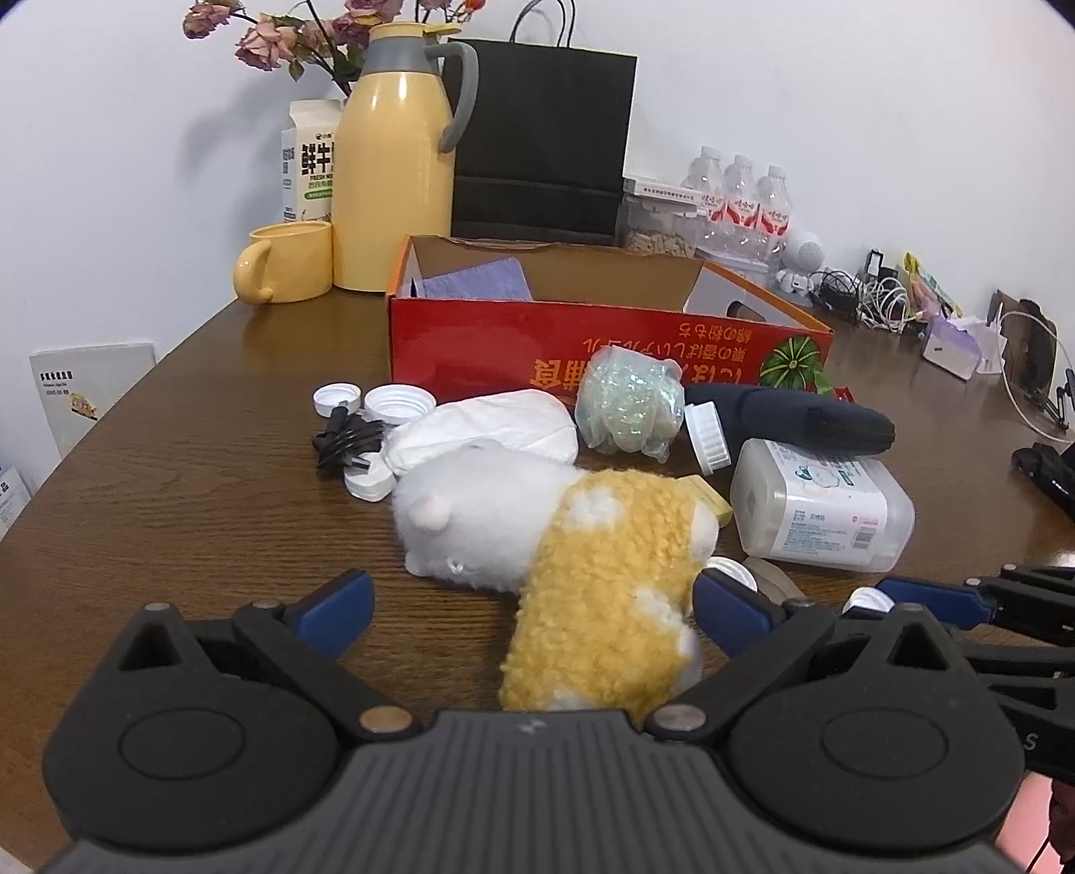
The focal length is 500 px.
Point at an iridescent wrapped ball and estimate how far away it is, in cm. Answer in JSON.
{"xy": [629, 407], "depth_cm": 25.3}
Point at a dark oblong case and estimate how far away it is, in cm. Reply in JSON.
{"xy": [807, 417], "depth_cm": 22.4}
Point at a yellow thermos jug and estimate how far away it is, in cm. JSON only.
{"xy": [394, 162], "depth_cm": 43.7}
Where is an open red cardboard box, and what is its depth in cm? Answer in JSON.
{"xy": [493, 342], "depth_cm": 29.0}
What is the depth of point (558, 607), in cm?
13.1
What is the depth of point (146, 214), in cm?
60.9
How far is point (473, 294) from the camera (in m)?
0.466
